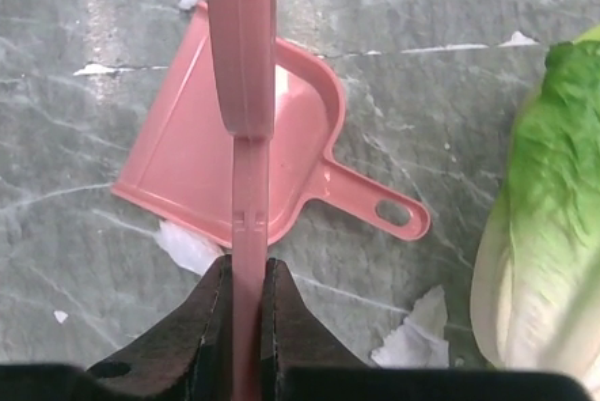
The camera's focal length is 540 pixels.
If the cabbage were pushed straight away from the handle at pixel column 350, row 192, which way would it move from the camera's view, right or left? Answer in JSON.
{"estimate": "right"}
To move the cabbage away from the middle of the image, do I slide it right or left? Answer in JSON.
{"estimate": "right"}
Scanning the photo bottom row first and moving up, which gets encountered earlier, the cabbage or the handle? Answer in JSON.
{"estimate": "the cabbage"}
